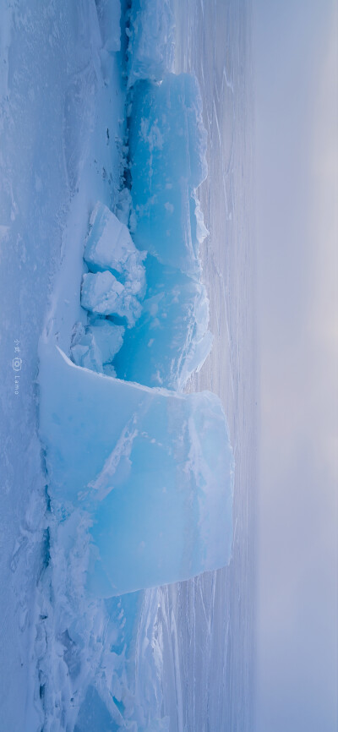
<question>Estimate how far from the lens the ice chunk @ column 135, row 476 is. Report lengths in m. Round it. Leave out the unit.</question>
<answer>2.7</answer>
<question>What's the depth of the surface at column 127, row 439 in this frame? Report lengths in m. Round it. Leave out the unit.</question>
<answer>2.7</answer>
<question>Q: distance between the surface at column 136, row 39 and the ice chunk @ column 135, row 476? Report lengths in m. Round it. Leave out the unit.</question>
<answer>2.7</answer>
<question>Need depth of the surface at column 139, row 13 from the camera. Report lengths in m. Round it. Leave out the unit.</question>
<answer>3.4</answer>
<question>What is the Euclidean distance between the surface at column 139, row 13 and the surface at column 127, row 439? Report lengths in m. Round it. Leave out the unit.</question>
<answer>2.7</answer>
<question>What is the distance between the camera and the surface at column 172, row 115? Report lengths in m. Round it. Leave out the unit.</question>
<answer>3.4</answer>
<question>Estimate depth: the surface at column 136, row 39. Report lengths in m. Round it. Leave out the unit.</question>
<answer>3.4</answer>
